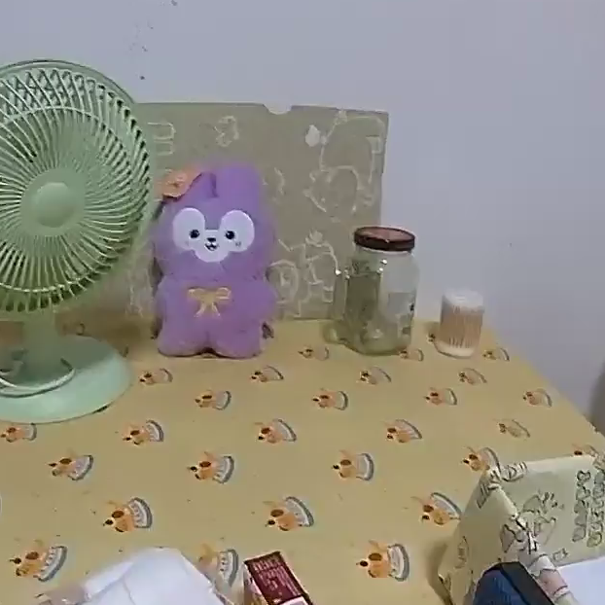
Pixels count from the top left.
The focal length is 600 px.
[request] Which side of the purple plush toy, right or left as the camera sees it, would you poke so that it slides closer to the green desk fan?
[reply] Right
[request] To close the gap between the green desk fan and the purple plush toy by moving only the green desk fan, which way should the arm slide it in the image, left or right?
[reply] Right
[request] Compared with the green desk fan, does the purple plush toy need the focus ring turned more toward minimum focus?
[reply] No
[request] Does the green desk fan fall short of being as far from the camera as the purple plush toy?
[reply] Yes
